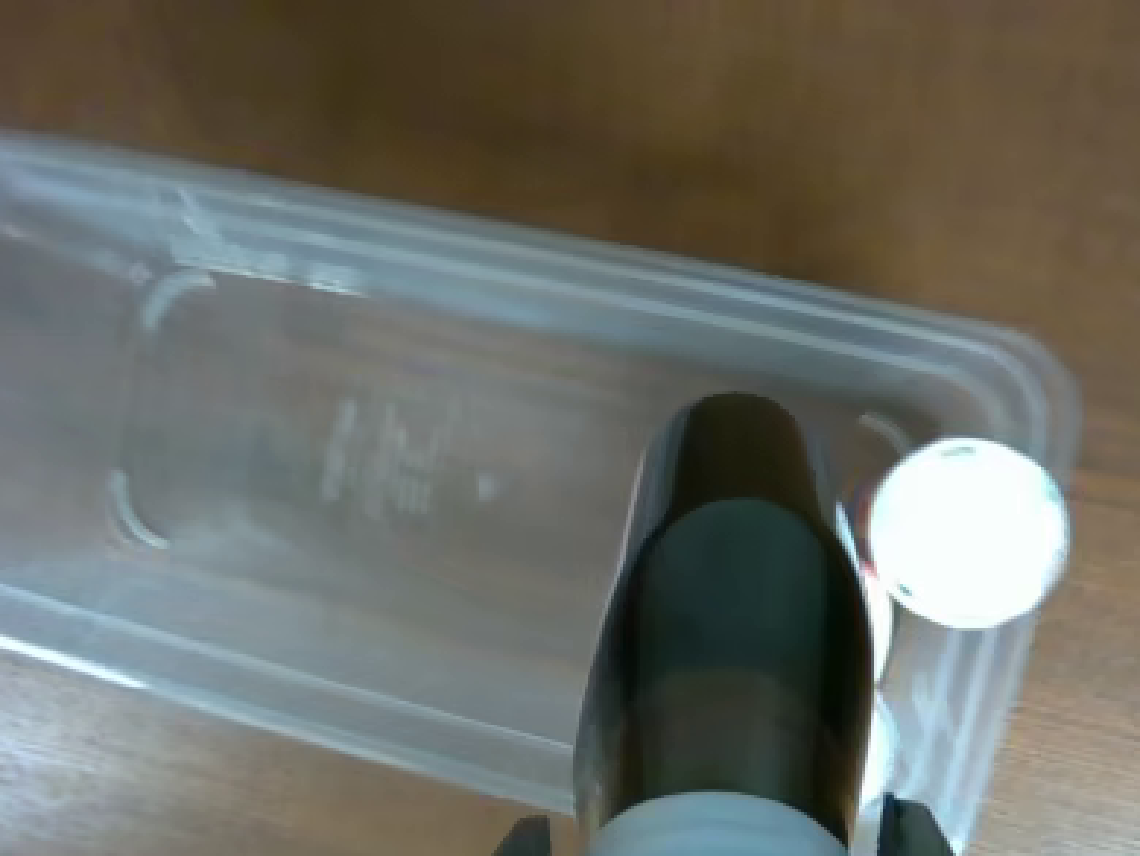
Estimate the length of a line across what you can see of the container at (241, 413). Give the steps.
Actual size ≈ 19.6 cm
Opposite edges: (370, 758), (478, 220)
Apparent size = √((478 − 370)² + (758 − 220)²) = 549 px
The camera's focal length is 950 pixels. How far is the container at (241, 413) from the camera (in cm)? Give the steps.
Depth = focal length × actual size / apparent size = 950 × 19.6 / 549 = 33.9 cm
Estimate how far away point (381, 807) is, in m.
0.343
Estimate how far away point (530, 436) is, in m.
0.329
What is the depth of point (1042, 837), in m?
0.310
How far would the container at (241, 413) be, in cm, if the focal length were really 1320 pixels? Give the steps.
Depth = focal length × actual size / apparent size = 1320 × 19.6 / 549 = 47.1 cm
